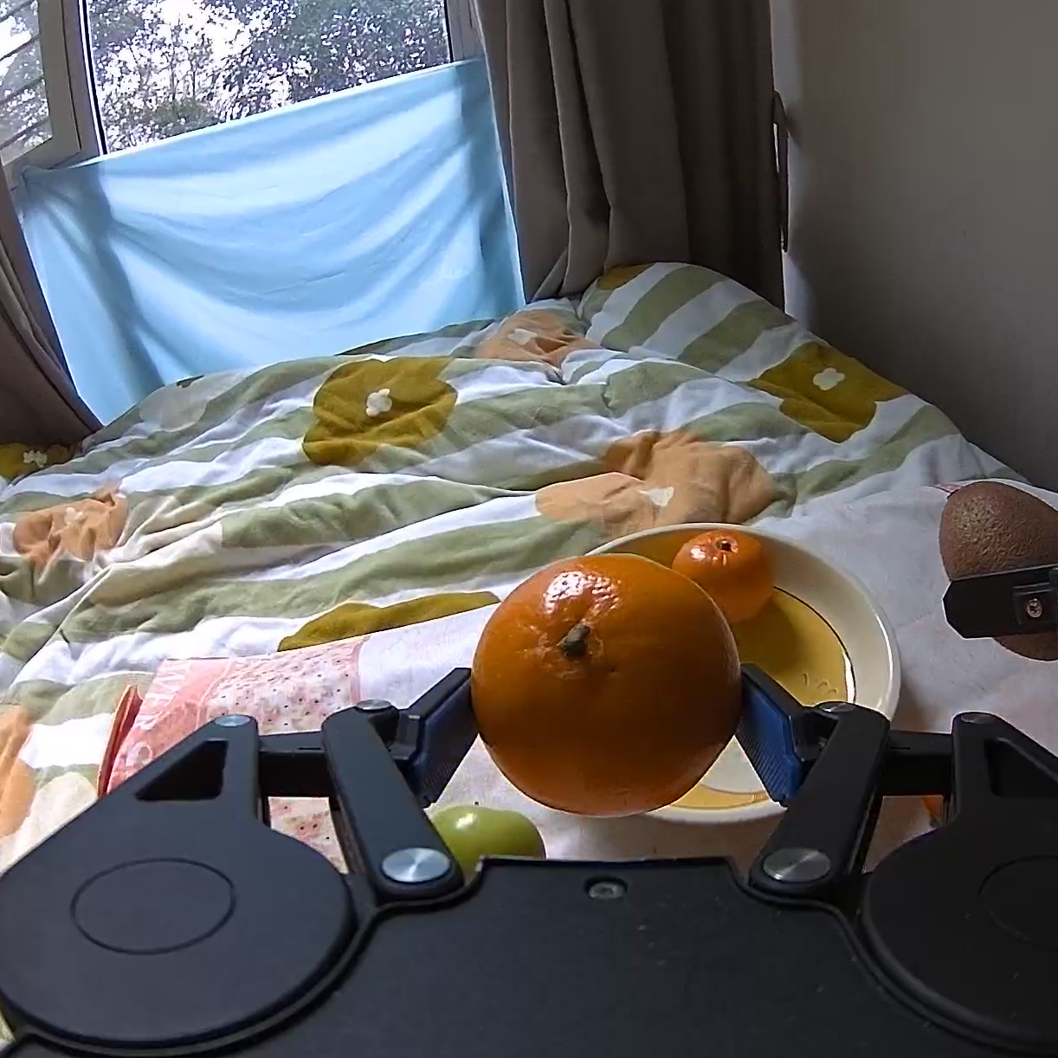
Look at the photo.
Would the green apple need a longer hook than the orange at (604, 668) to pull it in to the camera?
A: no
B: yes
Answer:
B
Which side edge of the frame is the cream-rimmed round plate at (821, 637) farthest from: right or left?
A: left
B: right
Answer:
A
